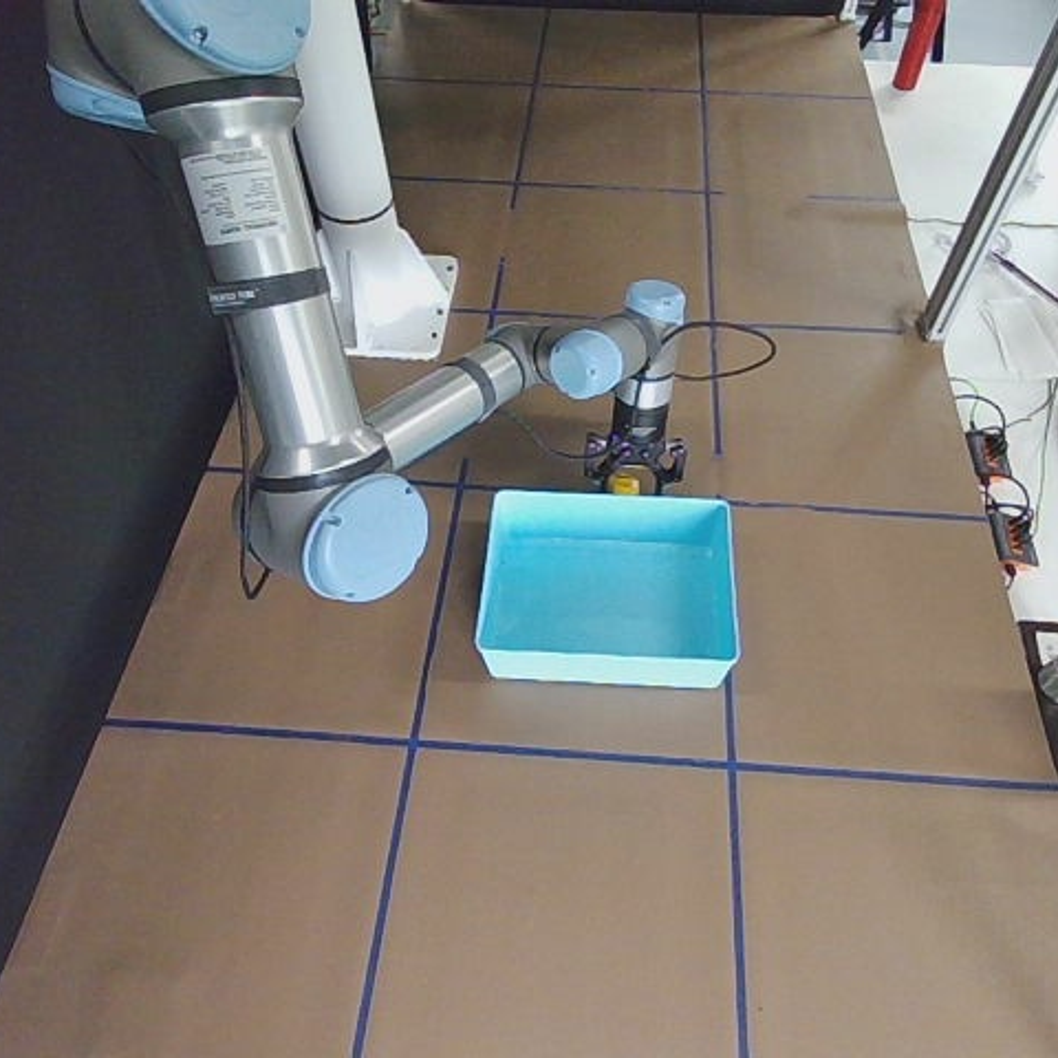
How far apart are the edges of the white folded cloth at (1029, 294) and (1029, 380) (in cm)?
21.9
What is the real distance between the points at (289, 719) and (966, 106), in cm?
216.8
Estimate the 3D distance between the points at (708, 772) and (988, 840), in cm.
33.0
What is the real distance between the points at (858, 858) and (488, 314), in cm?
104.8
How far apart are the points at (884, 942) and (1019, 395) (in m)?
1.04
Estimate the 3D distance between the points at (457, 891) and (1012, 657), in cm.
77.7
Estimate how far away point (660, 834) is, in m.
0.96
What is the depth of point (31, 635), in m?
1.02
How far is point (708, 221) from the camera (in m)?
1.64
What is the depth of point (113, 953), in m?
0.89
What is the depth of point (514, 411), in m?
1.33
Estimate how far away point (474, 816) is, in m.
0.97
